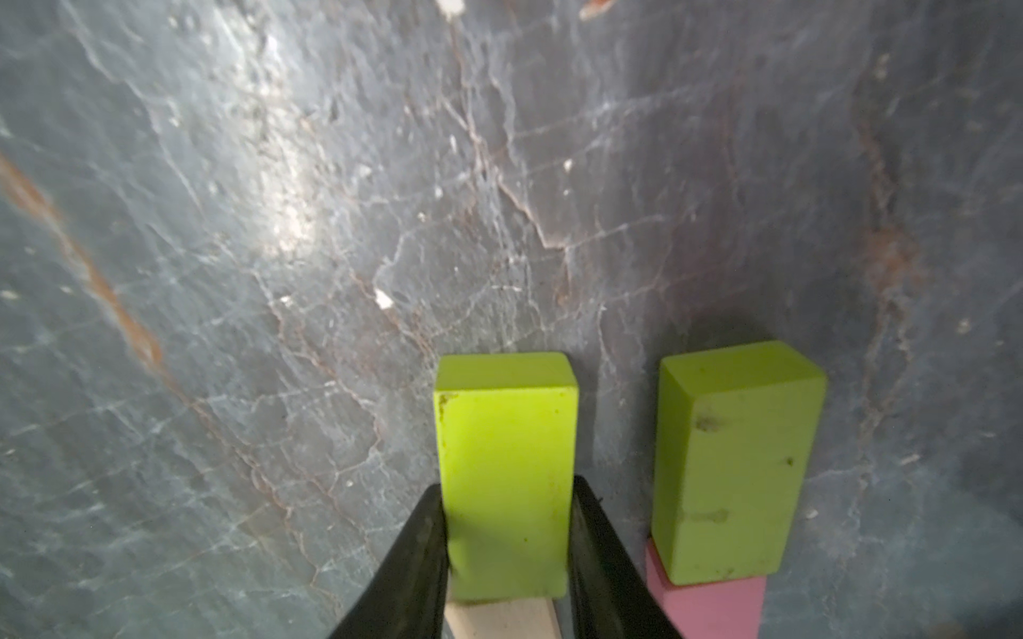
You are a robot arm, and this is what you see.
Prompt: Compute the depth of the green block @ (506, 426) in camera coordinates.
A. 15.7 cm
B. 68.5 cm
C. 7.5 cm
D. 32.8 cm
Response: C. 7.5 cm

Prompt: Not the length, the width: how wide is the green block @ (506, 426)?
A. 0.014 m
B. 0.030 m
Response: B. 0.030 m

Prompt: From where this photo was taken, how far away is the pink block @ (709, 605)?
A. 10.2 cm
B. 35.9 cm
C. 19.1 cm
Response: A. 10.2 cm

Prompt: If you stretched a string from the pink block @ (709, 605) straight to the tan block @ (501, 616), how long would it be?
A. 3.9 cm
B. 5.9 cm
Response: B. 5.9 cm

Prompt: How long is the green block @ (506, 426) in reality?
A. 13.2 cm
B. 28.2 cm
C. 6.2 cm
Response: C. 6.2 cm

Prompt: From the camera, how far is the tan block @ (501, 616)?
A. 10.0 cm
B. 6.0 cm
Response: A. 10.0 cm

